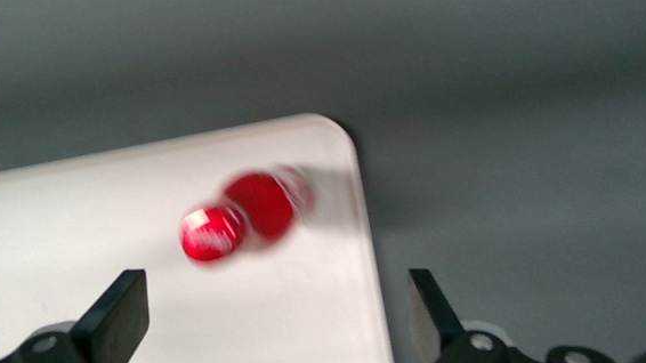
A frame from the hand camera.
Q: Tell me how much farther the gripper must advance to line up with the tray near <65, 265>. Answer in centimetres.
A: 22.9 cm
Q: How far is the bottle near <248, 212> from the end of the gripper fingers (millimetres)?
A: 120 mm
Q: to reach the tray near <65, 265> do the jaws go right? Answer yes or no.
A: No
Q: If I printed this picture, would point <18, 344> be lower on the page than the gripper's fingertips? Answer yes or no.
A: Yes
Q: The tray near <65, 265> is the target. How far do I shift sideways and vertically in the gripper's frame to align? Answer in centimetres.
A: Left by 20.4 cm; down by 10.2 cm
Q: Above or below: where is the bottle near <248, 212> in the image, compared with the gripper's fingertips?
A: Above
